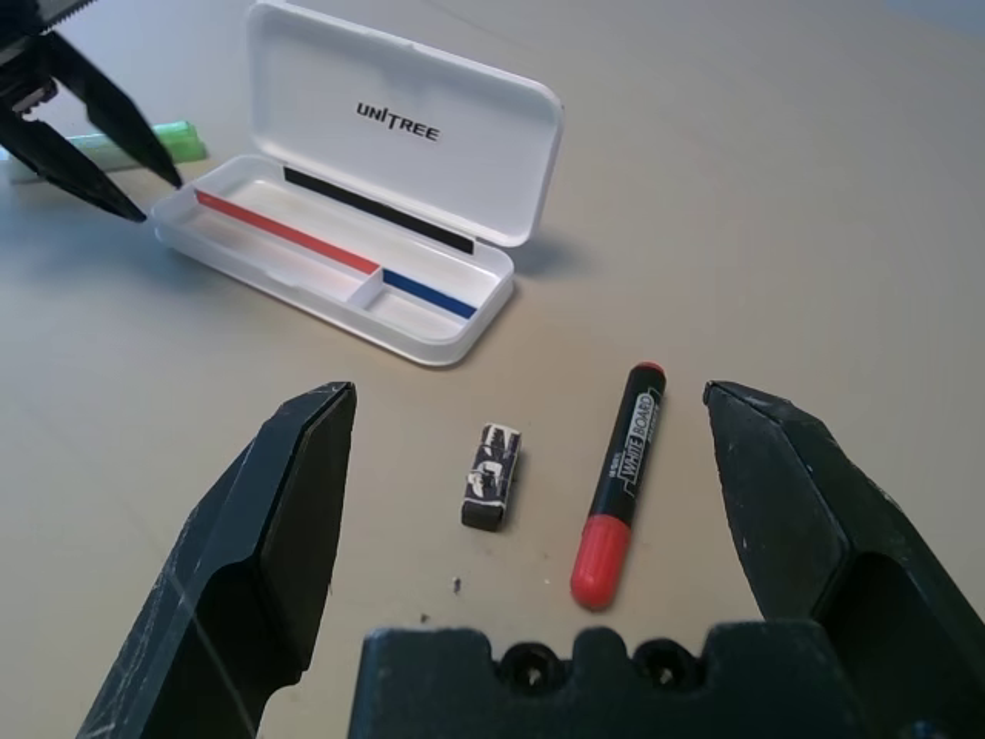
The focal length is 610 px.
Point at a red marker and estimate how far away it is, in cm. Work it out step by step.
Location: (607, 531)
Endpoints: (599, 480), (639, 490)
Apparent size = √((639 − 599)² + (490 − 480)²) = 41 px
Real size ≈ 1.6 cm
Distance = focal length × real size / apparent size = 610 × 1.6 / 41 = 23.8 cm
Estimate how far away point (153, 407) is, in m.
0.259
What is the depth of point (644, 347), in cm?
31.7
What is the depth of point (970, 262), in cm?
40.3
